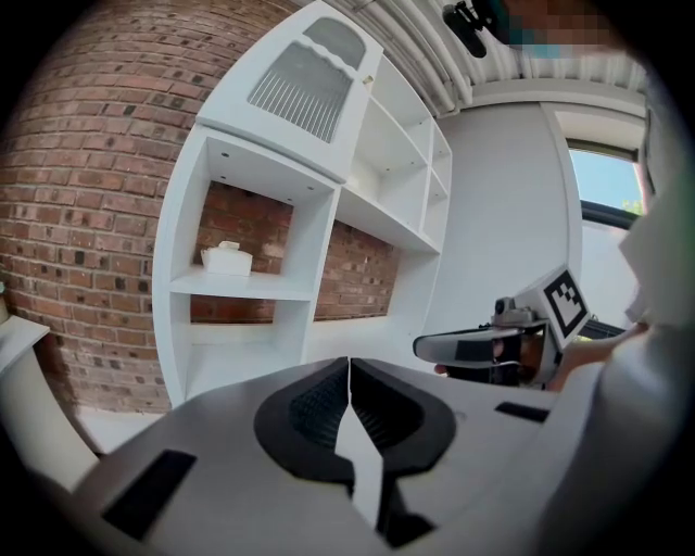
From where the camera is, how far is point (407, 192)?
0.639 metres

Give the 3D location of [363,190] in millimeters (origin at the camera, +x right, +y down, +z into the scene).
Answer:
(70, -402, 693)

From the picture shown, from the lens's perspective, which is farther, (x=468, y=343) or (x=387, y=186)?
(x=387, y=186)

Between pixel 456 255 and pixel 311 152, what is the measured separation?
0.979 meters

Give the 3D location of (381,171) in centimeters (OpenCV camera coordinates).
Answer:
(16.6, -52.8, 71.0)

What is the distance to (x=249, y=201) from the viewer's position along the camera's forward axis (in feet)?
1.538

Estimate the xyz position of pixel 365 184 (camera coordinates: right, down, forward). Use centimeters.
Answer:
(8.1, -43.9, 69.6)

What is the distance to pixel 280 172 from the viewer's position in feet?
0.903

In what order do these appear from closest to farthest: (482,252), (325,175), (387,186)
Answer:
1. (325,175)
2. (387,186)
3. (482,252)

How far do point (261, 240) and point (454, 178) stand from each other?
125.4cm

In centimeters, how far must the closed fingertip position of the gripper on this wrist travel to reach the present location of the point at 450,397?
6.8

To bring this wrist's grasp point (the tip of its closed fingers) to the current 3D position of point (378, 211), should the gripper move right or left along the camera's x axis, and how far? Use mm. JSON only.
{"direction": "right", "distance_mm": 80}

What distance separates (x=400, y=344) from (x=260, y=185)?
2.916ft

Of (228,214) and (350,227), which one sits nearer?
(228,214)

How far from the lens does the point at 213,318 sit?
0.461 metres

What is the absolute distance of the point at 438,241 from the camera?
31.81 inches

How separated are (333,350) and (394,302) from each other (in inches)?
20.14

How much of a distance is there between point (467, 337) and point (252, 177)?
46.6cm

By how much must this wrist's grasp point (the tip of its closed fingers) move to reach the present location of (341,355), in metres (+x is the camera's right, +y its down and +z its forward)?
(-0.032, 0.240, 0.477)

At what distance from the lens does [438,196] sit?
0.789 metres

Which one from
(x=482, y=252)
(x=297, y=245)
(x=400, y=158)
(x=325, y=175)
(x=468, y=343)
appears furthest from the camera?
(x=482, y=252)

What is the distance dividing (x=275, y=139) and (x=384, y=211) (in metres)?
0.328

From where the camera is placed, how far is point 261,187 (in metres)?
0.362

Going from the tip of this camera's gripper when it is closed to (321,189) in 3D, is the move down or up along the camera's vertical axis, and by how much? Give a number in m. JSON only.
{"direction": "up", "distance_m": 0.251}

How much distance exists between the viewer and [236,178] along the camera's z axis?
0.313m

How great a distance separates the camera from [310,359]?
1.678ft

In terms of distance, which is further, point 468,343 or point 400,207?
point 400,207
